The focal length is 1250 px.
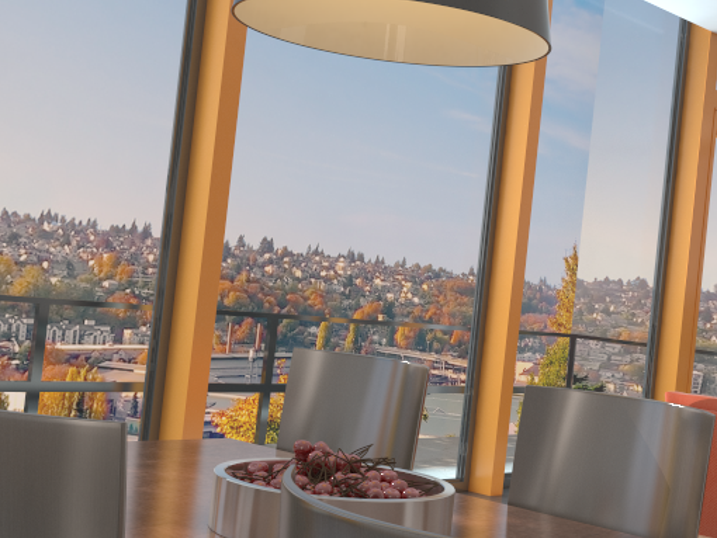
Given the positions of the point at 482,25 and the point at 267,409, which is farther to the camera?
the point at 267,409

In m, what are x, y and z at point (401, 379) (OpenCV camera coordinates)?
(0.11, 0.28, 3.16)

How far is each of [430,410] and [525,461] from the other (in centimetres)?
429

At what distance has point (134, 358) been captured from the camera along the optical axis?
18.4 feet

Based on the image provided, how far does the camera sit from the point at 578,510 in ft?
8.84

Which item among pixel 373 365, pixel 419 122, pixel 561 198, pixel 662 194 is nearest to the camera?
pixel 373 365

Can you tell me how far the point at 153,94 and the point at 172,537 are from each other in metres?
3.74

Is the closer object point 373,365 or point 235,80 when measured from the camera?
point 373,365

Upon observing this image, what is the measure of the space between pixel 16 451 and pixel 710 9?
721 cm

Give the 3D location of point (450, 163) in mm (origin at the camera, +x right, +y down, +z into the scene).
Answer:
(517, -592, 6979)

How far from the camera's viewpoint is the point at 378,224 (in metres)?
6.61

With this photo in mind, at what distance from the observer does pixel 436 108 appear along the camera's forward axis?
22.5ft

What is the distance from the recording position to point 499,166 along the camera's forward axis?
7237 millimetres

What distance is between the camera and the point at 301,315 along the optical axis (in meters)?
6.27

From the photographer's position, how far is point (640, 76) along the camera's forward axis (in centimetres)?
828

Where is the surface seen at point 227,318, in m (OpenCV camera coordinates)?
(-0.61, 0.23, 5.94)

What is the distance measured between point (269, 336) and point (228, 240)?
1.76 ft

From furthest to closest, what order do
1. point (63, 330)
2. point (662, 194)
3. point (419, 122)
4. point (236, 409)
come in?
point (662, 194) > point (419, 122) > point (236, 409) > point (63, 330)

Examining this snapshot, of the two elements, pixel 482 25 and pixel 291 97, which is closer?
pixel 482 25

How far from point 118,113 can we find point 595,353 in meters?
3.91

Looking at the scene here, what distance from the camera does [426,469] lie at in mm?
7012

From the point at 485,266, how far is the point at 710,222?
251 centimetres

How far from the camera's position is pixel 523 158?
7.15 meters
